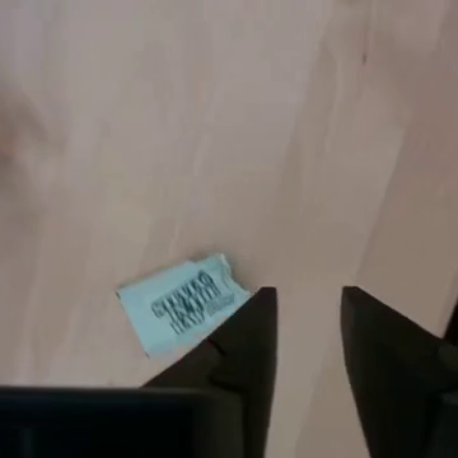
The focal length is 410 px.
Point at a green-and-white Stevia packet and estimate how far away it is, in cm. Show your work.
Location: (182, 300)
Endpoints: (132, 324), (235, 283)
Span in pixels = √((235 − 132)² + (324 − 283)²) = 111 px
Actual span ≈ 5.2 cm
Distance = focal length × actual span / span in pixels = 410 × 5.2 / 111 = 19.2 cm
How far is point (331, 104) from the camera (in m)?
0.18
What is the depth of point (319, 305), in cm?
19.1
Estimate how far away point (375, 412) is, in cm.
8.0
